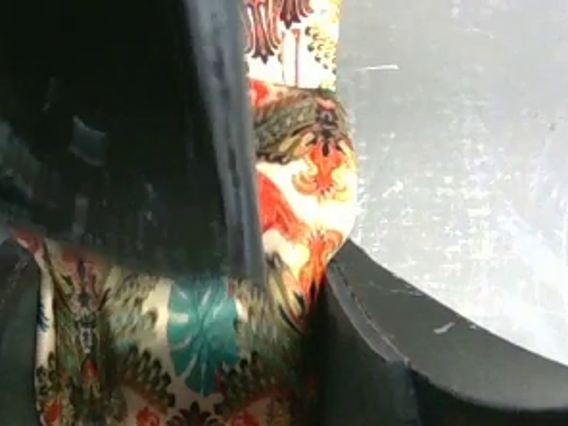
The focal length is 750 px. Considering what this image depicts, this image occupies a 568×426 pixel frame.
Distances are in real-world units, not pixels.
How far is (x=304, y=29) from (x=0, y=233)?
7.2 cm

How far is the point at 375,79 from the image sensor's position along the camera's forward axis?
0.152 m

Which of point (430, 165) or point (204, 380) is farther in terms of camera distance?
point (430, 165)

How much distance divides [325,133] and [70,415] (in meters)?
0.058

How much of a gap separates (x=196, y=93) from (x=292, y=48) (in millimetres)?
64

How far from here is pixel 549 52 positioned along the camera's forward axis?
15.7 centimetres

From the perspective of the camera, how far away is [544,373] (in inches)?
2.95

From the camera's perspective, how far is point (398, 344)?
8.4 cm

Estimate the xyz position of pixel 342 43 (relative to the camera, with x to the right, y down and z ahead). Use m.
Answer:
(0.012, -0.034, 0.150)

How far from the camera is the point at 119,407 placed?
0.365 ft

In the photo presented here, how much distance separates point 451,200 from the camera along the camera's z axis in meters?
0.158

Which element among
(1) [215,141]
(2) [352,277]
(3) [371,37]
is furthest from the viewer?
(3) [371,37]

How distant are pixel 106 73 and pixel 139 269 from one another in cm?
3.8

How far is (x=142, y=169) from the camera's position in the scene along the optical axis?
0.293 ft

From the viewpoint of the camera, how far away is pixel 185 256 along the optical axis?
0.104 meters

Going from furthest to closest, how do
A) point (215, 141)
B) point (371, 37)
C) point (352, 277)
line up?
point (371, 37) > point (352, 277) > point (215, 141)

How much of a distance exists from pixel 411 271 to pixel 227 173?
7.7 cm

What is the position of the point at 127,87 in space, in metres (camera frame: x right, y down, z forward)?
(-0.017, -0.013, 0.077)

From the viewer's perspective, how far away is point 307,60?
0.457 ft

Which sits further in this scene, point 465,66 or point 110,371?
point 465,66

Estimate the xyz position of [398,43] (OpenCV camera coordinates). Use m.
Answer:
(0.023, -0.034, 0.152)

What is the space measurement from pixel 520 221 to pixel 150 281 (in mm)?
85

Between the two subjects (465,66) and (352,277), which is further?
(465,66)
